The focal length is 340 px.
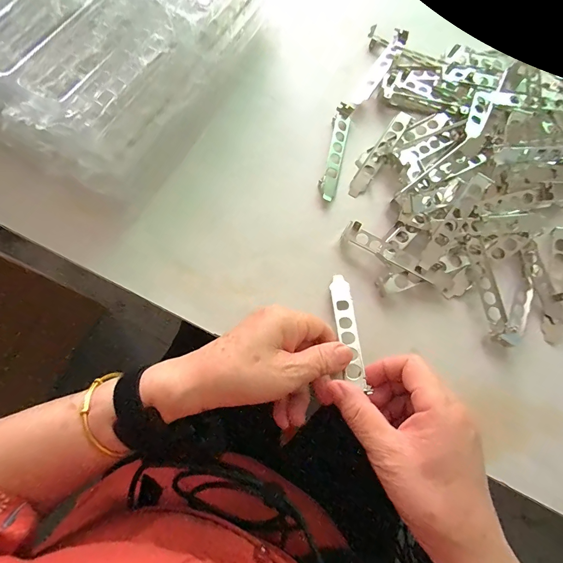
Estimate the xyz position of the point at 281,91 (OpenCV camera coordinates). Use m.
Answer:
(0.000, -0.246, 0.439)

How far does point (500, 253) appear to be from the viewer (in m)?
0.346

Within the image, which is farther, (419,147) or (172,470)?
(419,147)

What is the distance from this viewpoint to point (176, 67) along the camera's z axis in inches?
12.97

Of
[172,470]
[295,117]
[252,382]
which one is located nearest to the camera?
[252,382]

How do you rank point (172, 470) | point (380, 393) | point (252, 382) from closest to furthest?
point (252, 382) < point (380, 393) < point (172, 470)

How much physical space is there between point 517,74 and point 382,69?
0.156 m

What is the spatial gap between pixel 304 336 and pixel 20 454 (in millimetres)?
226

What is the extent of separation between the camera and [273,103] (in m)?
0.427

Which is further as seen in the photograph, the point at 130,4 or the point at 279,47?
the point at 279,47

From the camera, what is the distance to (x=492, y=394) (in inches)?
12.61

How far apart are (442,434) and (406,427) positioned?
0.091ft

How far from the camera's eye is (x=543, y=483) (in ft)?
0.990

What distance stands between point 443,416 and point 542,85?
0.403 metres

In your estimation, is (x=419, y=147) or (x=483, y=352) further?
(x=419, y=147)

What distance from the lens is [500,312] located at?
0.326 metres

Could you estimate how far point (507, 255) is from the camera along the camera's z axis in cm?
34.5

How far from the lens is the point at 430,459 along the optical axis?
8.62 inches

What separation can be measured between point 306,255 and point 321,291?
0.042 meters

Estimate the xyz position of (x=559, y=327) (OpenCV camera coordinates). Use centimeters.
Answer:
(27.0, 4.5, 33.0)

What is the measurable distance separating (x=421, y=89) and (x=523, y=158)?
141mm

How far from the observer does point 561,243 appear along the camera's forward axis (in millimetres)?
348

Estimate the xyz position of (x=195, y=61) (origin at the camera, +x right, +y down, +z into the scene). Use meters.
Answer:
(-0.087, -0.223, 0.343)
